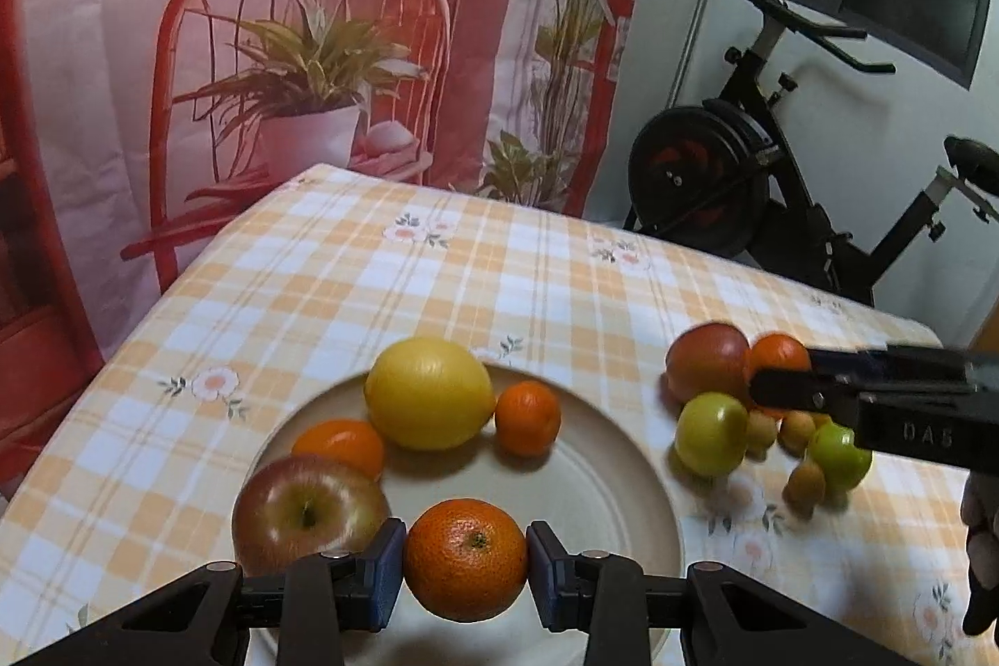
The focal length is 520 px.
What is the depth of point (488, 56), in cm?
65.3
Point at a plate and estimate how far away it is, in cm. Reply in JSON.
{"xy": [619, 487], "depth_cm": 25.3}
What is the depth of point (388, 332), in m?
0.336
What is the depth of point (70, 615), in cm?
17.3
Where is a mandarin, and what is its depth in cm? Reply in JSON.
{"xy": [465, 559], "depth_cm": 13.2}
